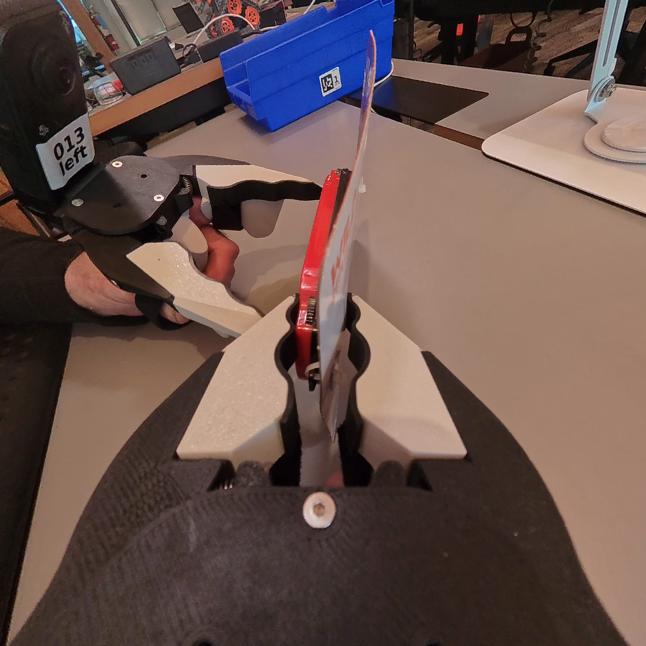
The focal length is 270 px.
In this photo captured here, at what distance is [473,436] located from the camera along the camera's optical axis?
2.63 inches

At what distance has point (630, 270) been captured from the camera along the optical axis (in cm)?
18.2

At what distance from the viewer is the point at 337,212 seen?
15.5 cm

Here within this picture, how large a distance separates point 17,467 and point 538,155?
1.721ft

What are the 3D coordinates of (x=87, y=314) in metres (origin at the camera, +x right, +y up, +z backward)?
(-0.220, 0.008, -0.254)

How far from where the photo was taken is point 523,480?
2.29 inches

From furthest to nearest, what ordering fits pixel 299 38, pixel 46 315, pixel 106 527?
pixel 299 38 > pixel 46 315 > pixel 106 527

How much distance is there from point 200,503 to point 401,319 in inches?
7.11

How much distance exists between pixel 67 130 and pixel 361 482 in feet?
0.80

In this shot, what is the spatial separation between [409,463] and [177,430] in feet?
0.18

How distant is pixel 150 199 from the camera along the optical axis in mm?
168

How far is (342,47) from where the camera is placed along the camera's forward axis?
1.526 feet

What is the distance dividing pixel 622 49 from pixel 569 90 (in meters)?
2.35

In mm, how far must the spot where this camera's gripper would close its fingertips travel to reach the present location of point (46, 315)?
283

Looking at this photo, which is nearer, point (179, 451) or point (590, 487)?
point (179, 451)

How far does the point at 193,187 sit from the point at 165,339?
144 mm

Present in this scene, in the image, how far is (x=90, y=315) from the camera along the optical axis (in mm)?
257

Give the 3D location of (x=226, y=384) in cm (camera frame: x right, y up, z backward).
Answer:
(-2.9, -1.8, -8.0)

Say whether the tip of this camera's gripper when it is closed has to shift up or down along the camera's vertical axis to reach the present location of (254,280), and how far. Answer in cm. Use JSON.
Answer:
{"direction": "up", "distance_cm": 2.9}

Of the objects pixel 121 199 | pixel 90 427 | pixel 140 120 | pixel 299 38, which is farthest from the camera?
pixel 140 120

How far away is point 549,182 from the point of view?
249mm

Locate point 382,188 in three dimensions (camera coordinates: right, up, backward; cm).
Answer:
(6.9, 15.5, -31.3)

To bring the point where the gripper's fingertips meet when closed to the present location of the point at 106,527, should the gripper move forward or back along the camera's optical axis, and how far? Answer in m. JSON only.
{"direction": "back", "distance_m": 0.102}

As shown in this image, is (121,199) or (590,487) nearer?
(590,487)

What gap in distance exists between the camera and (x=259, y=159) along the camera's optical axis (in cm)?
45.4

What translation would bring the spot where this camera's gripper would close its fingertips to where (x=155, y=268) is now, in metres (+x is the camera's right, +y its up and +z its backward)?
(-0.093, 0.015, 0.002)

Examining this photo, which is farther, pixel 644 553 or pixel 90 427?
pixel 90 427
